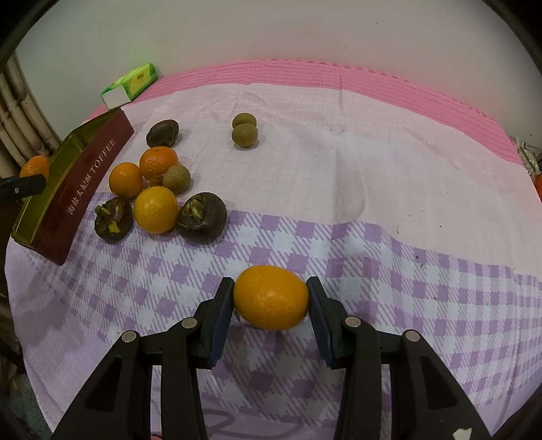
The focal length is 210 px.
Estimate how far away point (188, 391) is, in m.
0.043
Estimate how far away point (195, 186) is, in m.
0.175
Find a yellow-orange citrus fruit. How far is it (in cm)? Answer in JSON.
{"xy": [270, 301], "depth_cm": 9.5}
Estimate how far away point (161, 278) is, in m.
0.136
